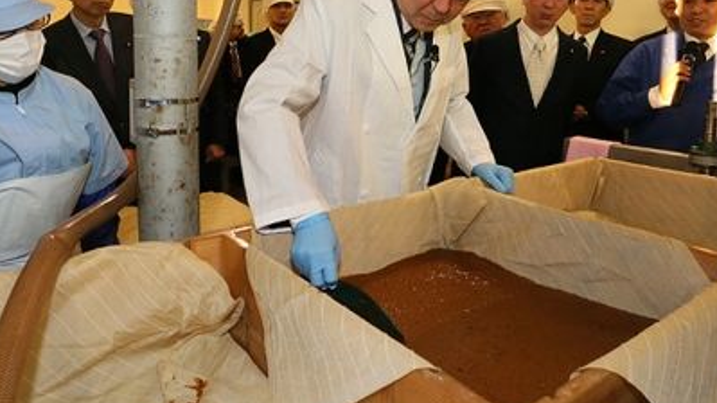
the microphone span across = 6 centimetres
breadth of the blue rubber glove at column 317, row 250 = 9 centimetres
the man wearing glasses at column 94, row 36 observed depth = 292 centimetres
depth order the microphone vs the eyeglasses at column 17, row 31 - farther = the microphone
